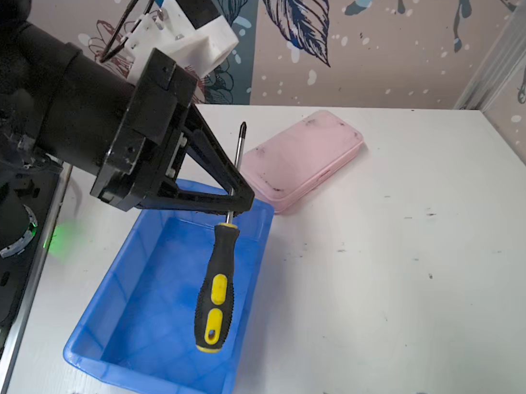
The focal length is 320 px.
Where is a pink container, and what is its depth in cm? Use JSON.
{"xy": [302, 161], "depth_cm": 44.4}
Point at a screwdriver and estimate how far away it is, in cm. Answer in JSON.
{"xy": [217, 286], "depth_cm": 22.0}
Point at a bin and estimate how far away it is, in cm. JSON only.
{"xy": [87, 342], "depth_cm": 27.0}
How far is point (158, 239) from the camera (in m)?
0.38
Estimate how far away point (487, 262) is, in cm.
41.4
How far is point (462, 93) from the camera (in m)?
0.66
